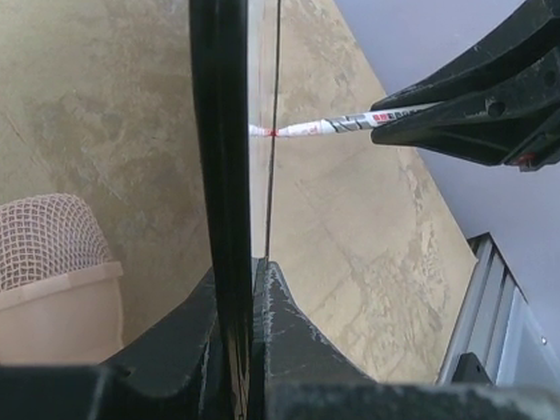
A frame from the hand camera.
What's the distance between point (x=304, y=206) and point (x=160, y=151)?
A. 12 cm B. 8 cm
A
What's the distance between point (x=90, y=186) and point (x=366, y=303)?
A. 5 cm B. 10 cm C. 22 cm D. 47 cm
C
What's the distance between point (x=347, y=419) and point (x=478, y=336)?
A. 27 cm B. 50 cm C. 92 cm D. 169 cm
B
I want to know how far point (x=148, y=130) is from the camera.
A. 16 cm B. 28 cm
B
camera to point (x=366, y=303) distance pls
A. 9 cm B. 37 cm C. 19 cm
B
